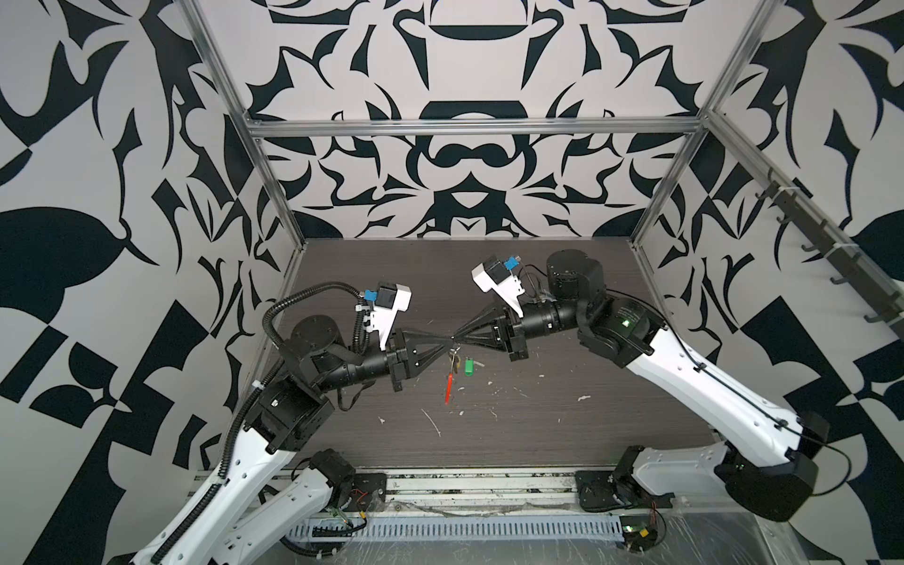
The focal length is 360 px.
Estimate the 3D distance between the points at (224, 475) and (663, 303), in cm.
118.0
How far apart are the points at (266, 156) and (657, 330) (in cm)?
106.5
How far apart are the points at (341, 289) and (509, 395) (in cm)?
57.0
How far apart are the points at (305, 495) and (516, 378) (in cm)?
53.1
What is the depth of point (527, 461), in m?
0.797
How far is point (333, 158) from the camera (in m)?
1.037
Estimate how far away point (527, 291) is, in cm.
51.7
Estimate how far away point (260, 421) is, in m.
0.463
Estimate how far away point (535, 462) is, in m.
0.793
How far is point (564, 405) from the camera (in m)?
0.868
